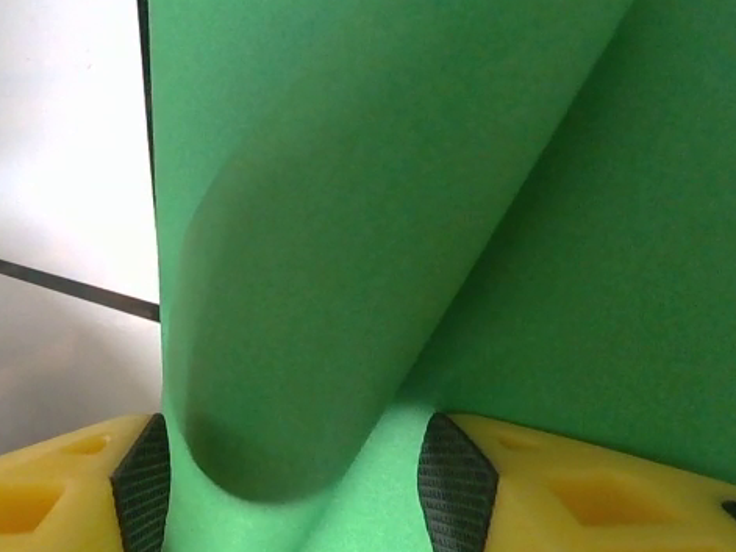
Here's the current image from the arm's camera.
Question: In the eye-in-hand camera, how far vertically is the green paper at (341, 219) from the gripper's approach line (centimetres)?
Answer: up 3.9

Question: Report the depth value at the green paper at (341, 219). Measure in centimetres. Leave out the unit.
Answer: 7.2

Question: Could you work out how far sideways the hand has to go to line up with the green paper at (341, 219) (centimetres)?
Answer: right 0.4

